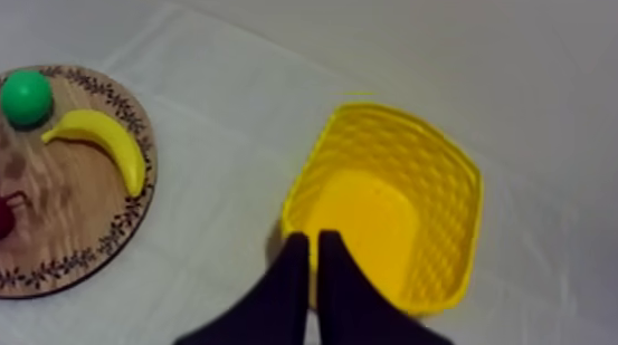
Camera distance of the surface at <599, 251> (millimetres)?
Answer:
Approx. 584 mm.
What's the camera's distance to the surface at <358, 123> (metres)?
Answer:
Approx. 0.463 m.
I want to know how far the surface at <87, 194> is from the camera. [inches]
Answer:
Approx. 15.9 in.
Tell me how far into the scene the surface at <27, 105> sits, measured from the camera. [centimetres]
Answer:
Approx. 40.0 cm.
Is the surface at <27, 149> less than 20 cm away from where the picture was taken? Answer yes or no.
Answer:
No.
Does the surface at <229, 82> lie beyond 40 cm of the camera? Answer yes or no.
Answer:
Yes.
